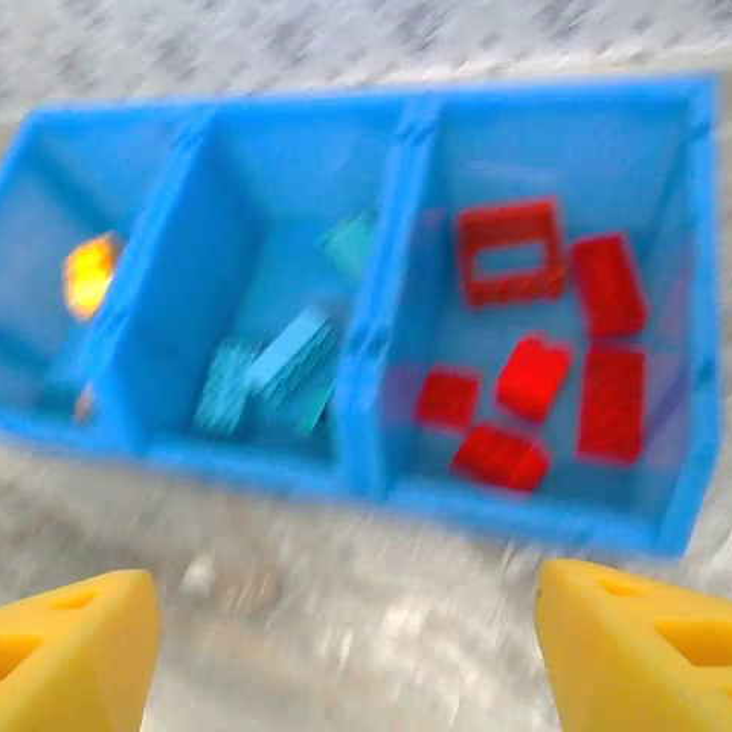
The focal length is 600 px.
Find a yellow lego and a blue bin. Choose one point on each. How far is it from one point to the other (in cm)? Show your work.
Yellow lego: at (90, 263), depth: about 46.2 cm
Blue bin: at (223, 191), depth: about 41.4 cm
Difference across the image: about 12.0 cm
Depth difference = 46.2 - 41.4 = 4.8 cm
Straight-line distance = sqrt(difference across the image^2 + depth difference^2) = sqrt(12.0^2 + 4.8^2) = 12.9 cm
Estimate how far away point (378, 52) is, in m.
0.520
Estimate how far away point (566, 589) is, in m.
0.081
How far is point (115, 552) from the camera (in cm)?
39.9
